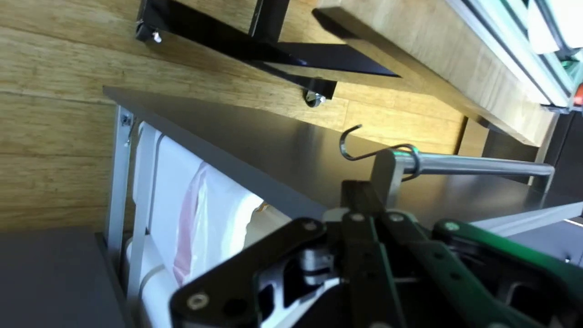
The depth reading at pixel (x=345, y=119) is 1.31 m.
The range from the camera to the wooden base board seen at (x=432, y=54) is 0.35 m.
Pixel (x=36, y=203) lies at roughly 0.80 m from the camera.
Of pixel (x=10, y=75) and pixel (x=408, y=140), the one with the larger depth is pixel (x=408, y=140).
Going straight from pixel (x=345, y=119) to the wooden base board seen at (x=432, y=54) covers 0.96 m.
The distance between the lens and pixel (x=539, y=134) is 0.62 m.
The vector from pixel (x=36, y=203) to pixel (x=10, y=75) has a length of 0.30 m.
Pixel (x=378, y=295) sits 0.08 m from the camera.
